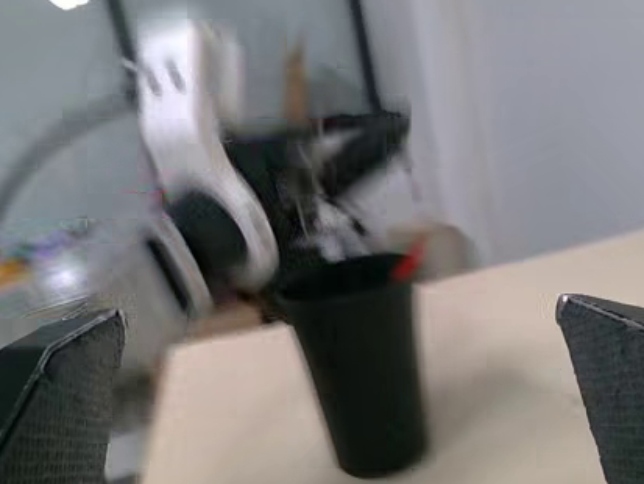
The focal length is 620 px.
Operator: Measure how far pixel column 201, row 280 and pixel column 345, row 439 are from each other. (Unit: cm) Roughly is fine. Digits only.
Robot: 14
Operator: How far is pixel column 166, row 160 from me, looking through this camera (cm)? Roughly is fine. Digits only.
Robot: 28
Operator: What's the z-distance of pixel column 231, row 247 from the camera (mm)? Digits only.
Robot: 287
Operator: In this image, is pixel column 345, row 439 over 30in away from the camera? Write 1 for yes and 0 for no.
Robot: 0
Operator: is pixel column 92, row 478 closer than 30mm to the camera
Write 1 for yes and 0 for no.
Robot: 0
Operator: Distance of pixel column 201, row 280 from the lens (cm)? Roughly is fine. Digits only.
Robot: 29
